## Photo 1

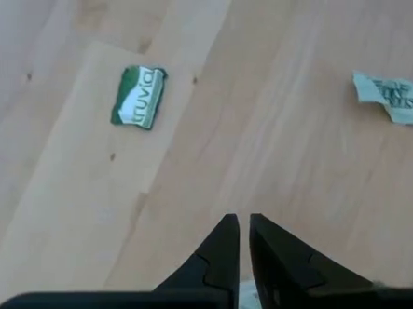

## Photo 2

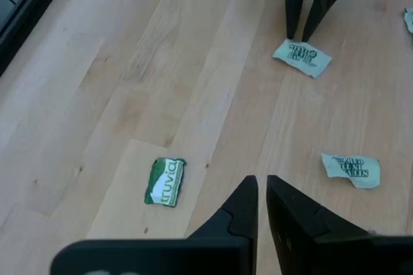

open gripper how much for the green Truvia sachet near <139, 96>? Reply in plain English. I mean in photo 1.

The span of the green Truvia sachet near <139, 96> from edge to edge is 0.033 meters.

